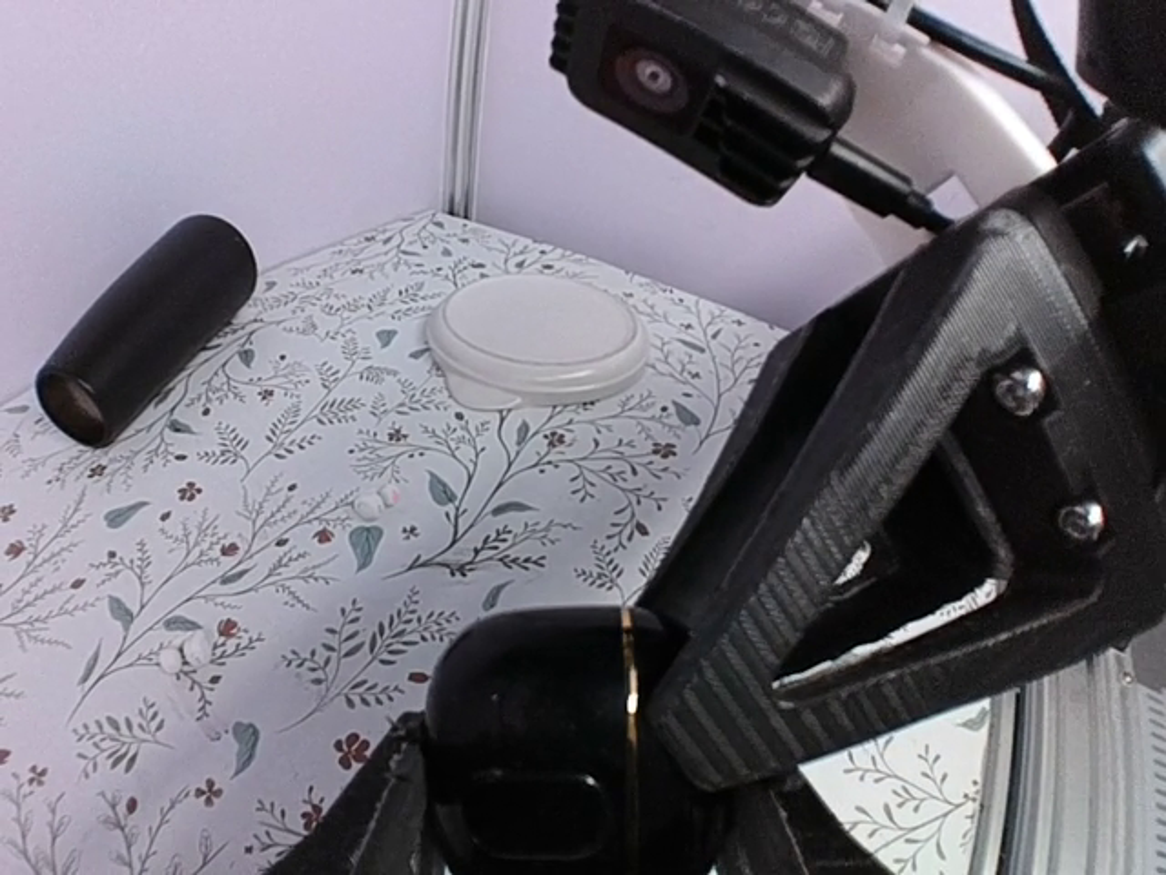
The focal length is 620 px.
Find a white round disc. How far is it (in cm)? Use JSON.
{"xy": [538, 341], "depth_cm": 46.8}
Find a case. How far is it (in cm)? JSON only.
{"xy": [556, 748], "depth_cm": 7.3}
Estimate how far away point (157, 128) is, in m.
0.40
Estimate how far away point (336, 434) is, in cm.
39.2
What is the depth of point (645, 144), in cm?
63.4
